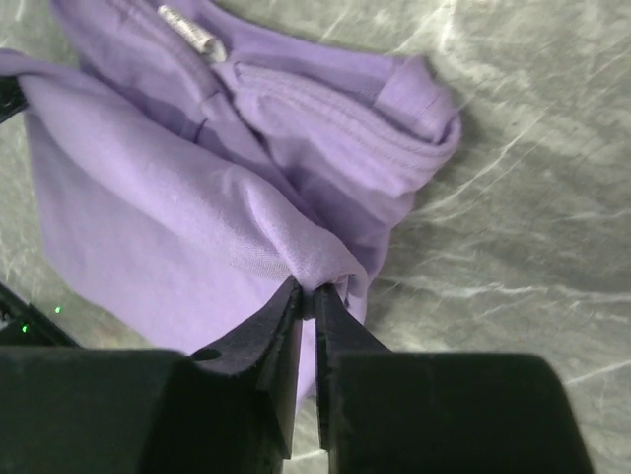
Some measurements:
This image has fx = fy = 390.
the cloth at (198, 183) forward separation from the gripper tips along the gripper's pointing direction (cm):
3.8
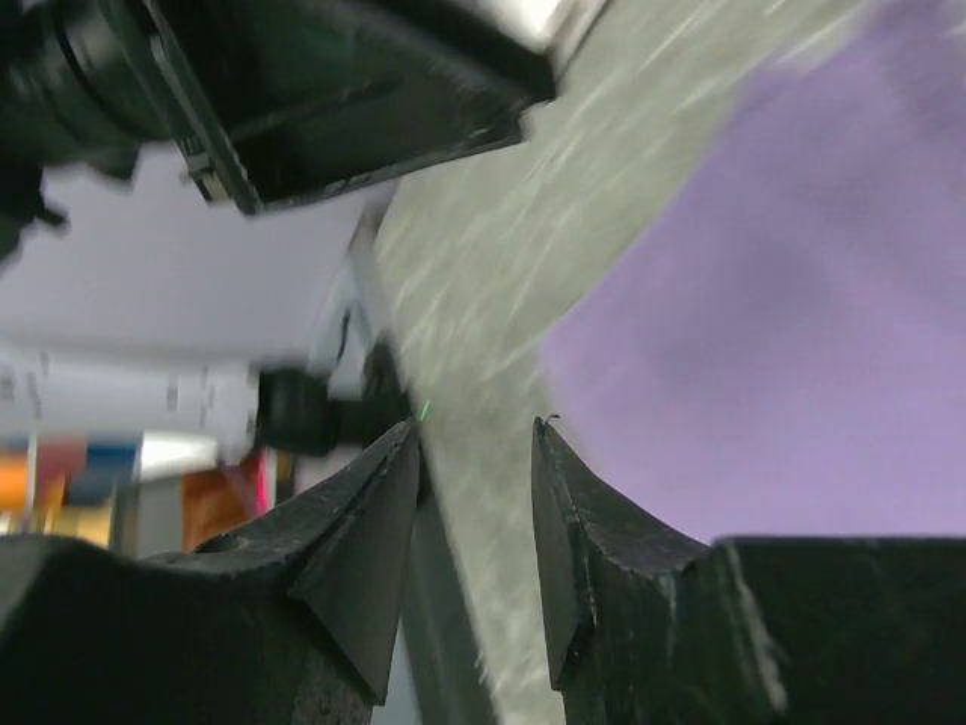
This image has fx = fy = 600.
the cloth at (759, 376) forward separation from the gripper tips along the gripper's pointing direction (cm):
9.0
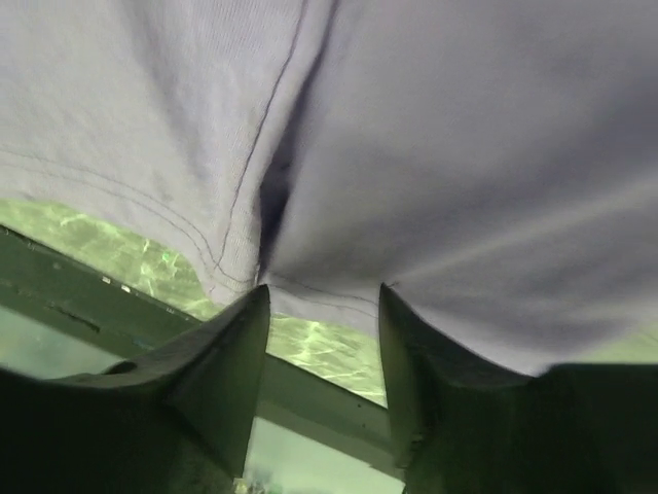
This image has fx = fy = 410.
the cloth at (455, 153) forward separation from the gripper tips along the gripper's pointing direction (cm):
0.6
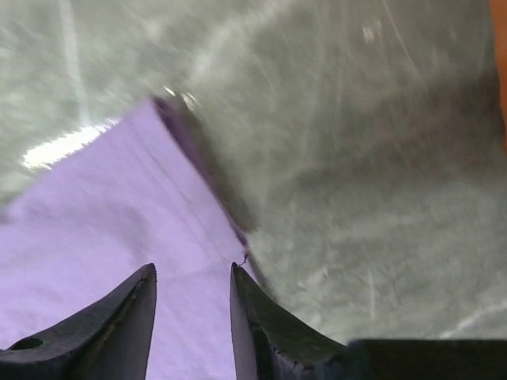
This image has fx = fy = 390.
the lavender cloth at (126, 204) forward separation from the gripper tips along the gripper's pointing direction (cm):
5.6
